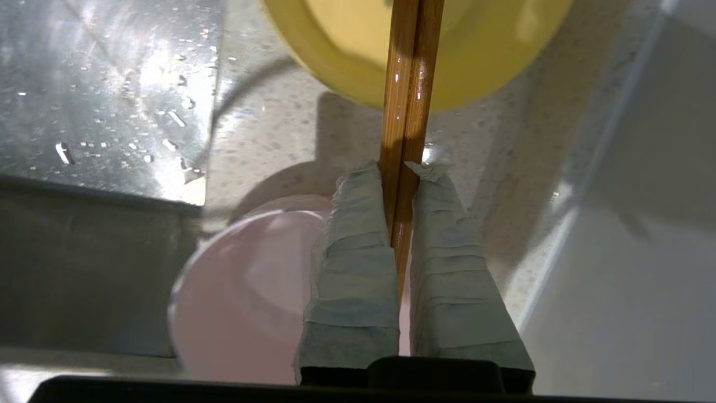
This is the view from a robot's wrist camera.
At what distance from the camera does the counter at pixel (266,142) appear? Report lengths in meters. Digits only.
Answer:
0.199
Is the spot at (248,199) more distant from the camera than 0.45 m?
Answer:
no
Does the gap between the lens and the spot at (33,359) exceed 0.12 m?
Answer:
yes
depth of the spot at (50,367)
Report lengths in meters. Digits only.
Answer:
0.242
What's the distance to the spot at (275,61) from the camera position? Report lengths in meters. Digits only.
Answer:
0.185
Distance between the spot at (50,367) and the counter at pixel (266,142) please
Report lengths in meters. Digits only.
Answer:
0.211
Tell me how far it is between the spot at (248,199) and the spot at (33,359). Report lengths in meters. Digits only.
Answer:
0.188
